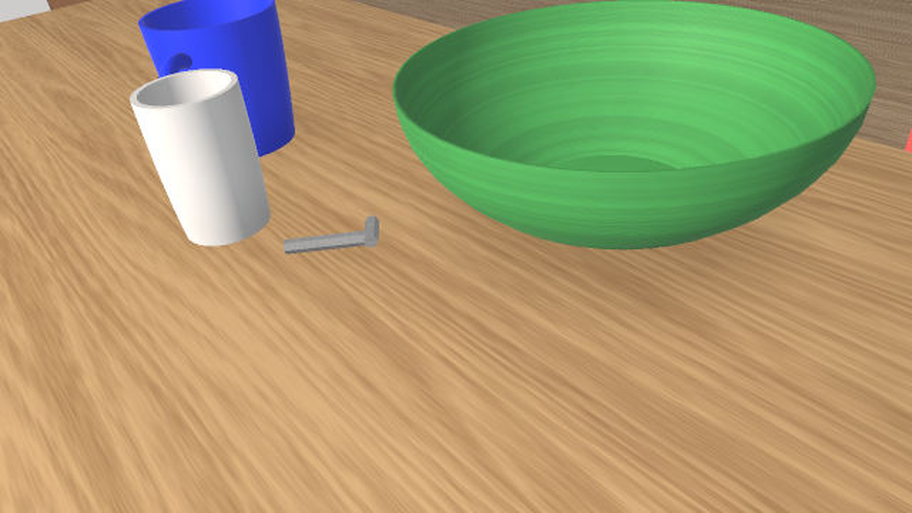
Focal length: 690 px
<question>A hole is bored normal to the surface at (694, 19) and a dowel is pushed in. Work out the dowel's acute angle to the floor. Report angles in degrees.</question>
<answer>8</answer>
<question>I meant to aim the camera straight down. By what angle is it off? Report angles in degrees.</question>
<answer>55</answer>
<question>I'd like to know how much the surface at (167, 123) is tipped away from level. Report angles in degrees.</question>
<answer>90</answer>
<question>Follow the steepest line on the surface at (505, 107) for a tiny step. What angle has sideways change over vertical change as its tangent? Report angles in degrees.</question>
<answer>47</answer>
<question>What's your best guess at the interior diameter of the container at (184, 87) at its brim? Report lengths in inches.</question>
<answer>2.0</answer>
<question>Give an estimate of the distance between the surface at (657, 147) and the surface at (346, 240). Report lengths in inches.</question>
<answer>8.0</answer>
